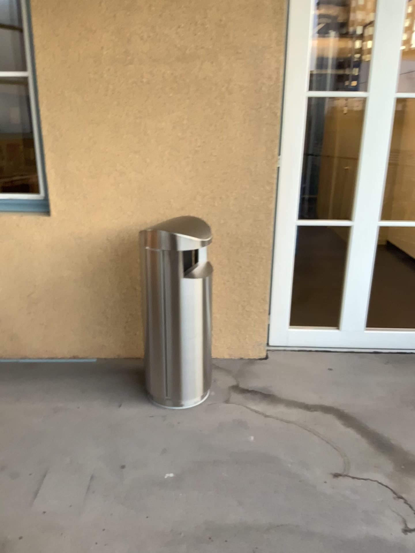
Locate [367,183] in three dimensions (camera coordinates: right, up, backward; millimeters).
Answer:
(1018, 550, -2934)

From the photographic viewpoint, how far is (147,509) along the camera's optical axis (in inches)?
76.7

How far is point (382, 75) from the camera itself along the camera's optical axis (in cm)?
276

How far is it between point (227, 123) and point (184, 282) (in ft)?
3.31

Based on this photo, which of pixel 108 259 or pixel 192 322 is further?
pixel 108 259

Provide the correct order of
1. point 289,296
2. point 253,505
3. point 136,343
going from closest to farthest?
point 253,505 → point 136,343 → point 289,296

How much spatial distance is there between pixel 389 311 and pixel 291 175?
170 cm

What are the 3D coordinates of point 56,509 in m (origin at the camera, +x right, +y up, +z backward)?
(-0.63, -1.00, -1.94)

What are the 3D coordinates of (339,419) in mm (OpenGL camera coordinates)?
(729, -817, -2545)

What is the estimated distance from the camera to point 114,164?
9.17 ft

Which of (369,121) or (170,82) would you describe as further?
(369,121)

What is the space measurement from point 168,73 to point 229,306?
1.47m

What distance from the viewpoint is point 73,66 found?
8.66 ft

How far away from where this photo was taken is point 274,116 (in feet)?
9.16

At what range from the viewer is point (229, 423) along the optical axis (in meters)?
2.50

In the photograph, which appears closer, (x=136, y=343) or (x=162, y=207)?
(x=162, y=207)

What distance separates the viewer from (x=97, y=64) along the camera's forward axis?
2.62m

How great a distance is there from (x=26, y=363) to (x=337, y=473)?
2.13 meters

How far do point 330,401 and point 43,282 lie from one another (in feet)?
6.40

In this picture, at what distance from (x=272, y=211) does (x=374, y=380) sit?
1244mm

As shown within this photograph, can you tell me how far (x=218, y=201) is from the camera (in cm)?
286

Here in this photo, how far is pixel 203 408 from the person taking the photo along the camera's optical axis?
263 centimetres

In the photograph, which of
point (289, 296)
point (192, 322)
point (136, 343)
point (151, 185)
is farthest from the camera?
point (289, 296)
